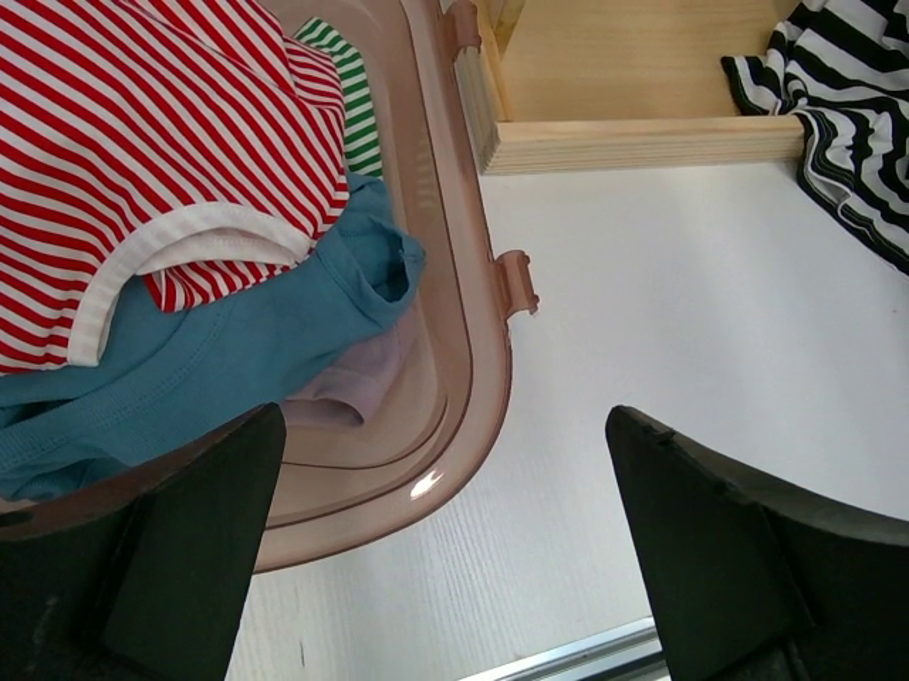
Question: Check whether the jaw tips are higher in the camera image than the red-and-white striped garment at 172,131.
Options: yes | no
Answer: no

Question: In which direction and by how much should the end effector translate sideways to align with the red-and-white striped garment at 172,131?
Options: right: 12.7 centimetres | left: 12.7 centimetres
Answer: left: 12.7 centimetres

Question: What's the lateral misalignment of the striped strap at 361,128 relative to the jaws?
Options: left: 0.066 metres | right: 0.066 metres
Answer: left: 0.066 metres

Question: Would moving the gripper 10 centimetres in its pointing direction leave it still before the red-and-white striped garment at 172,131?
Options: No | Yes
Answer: Yes

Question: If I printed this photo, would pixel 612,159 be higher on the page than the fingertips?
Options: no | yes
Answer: yes

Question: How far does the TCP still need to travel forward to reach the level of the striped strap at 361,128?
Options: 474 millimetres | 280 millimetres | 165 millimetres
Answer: 280 millimetres

